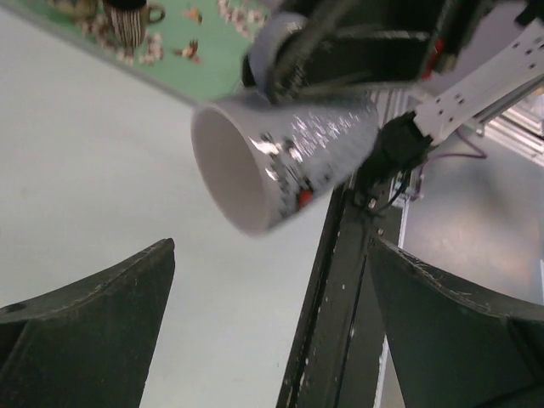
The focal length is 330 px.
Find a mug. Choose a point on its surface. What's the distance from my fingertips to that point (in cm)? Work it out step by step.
Where the fingertips would meet: pixel (270, 246), depth ≈ 14.9 cm
Mug: pixel (267, 157), depth ≈ 13.3 cm
Ahead = object depth − fingertip depth = 13.3 − 14.9 = -1.6 cm
Right of the fingertips ≈ -0.1 cm
Down from the fingertips ≈ -3.7 cm
Total distance = √(ahead² + right² + down²) = √((-1.6)² + (-0.1)² + (-3.7)²) = 4.0 cm
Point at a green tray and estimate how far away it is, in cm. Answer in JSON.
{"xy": [212, 78], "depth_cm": 61.6}
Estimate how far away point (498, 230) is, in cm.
70.0
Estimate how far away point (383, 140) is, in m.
0.566
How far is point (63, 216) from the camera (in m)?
0.454
